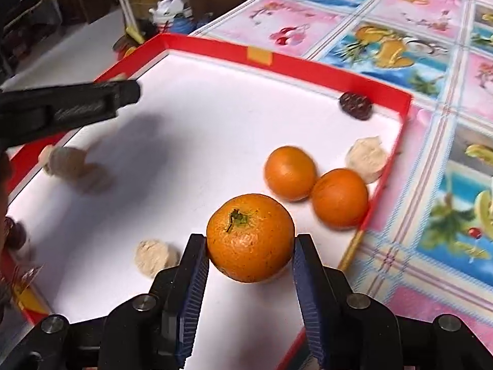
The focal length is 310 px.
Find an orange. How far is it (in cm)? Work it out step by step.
Location: (249, 235)
Edges: (206, 238), (294, 238)
Size in pixels = 294 - 206 = 88 px
Physical size ≈ 3.1 cm
Distance = focal length * physical size / size in pixels = 310 * 3.1 / 88 = 10.9 cm
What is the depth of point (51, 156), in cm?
22.1
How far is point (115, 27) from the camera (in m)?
2.632
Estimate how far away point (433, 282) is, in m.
0.143
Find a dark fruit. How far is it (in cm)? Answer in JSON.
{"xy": [354, 104], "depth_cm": 22.4}
